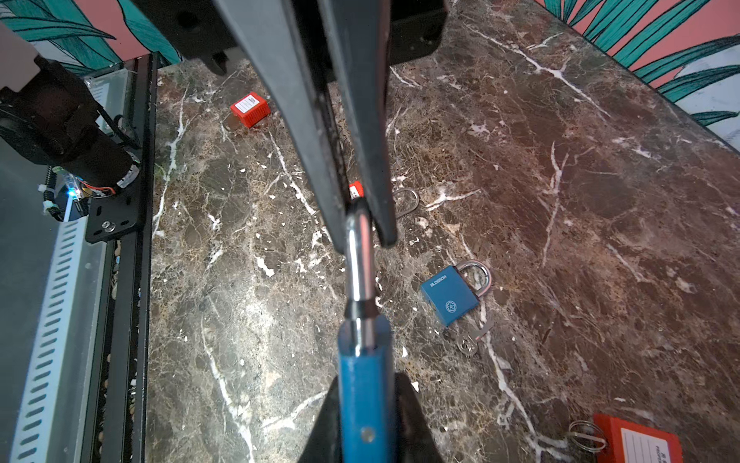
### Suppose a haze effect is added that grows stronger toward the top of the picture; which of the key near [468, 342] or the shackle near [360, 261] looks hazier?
the shackle

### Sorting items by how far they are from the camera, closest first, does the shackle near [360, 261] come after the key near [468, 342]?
no

